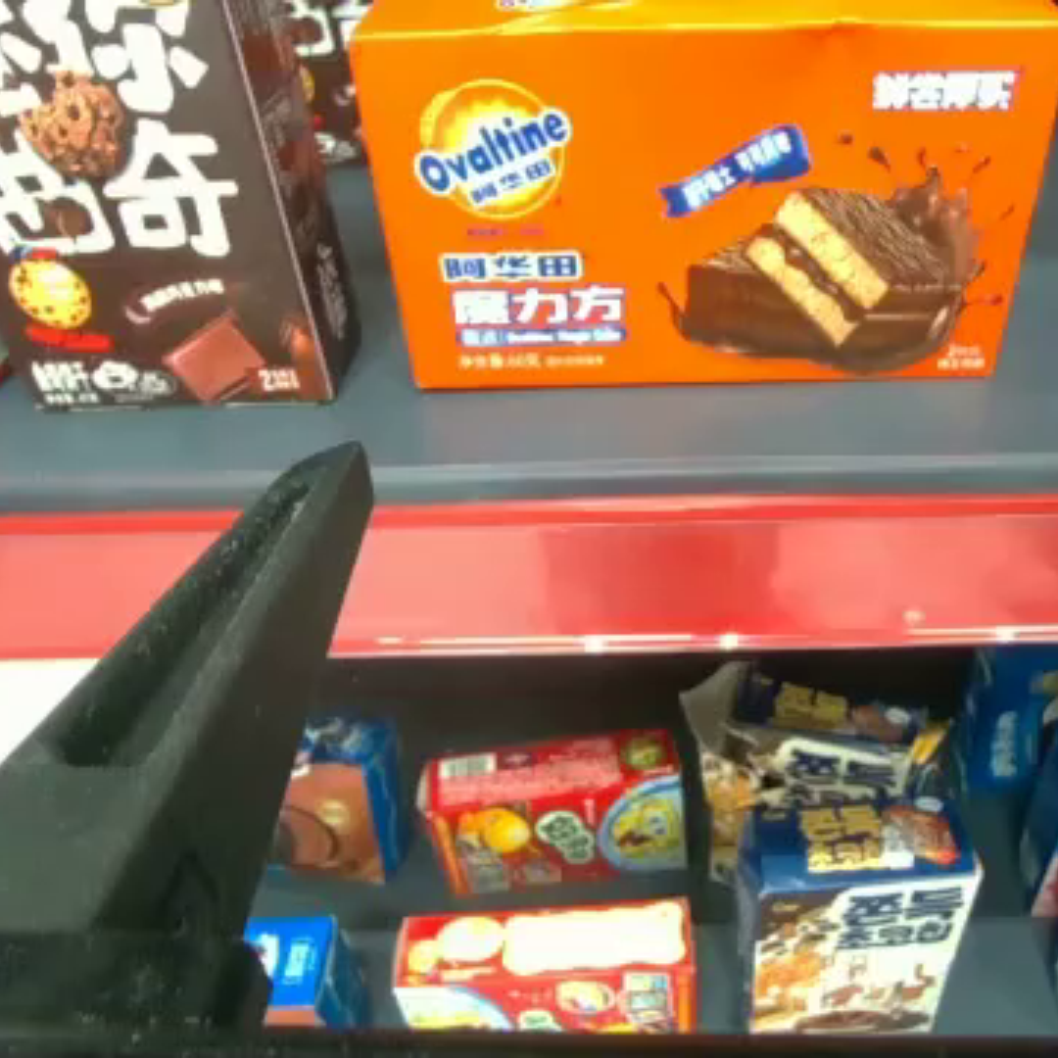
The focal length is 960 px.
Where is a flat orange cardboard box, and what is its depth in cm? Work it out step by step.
Pixel: (712, 192)
Endpoints: (377, 193), (1035, 193)
Size in pixels = 1035 - 377 = 658 px
True size ≈ 17.3 cm
Distance = focal length * true size / size in pixels = 960 * 17.3 / 658 = 25.2 cm
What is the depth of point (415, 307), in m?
0.266
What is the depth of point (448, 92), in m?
0.233
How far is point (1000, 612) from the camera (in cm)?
27.1
